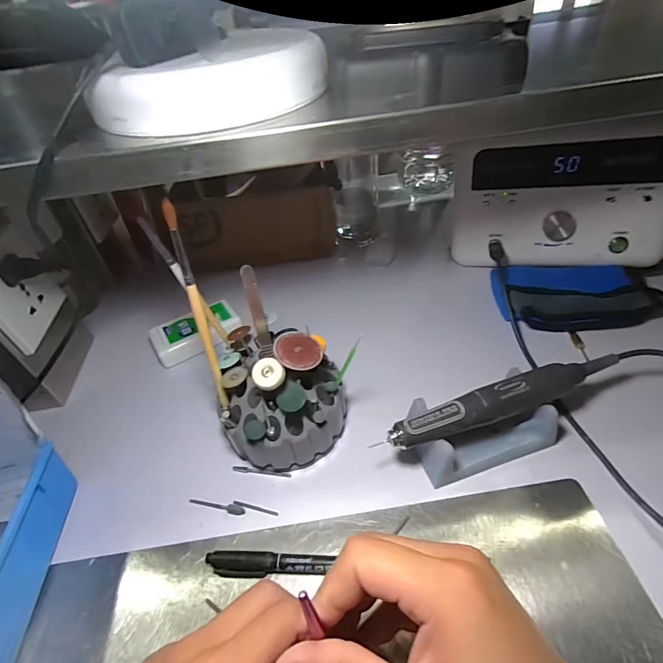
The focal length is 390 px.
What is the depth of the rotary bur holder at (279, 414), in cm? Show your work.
Edge pixels: (254, 338), (254, 468)
Actual span ≈ 10.3 cm
Span in pixels = 468 − 338 = 130 px
Distance = focal length × actual span ÷ span in pixels = 390 × 10.3 ÷ 130 = 30.9 cm
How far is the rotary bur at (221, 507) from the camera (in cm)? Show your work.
Edge pixels: (190, 498), (245, 513)
Actual span ≈ 4.3 cm
Span in pixels = √((245 − 190)² + (513 − 498)²) = 57 px
Distance = focal length × actual span ÷ span in pixels = 390 × 4.3 ÷ 57 = 29.4 cm
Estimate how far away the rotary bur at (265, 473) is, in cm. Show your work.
Edge pixels: (231, 467), (291, 476)
Actual span ≈ 4.9 cm
Span in pixels = √((291 − 231)² + (476 − 467)²) = 61 px
Distance = focal length × actual span ÷ span in pixels = 390 × 4.9 ÷ 61 = 31.3 cm
